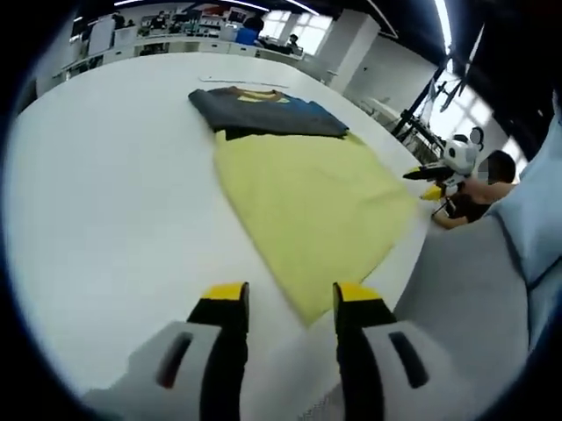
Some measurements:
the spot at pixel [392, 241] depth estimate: 22.7 centimeters
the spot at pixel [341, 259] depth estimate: 17.7 centimeters
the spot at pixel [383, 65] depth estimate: 323.7 centimeters
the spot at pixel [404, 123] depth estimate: 82.1 centimeters
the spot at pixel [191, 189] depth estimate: 16.7 centimeters
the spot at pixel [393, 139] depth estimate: 65.0 centimeters
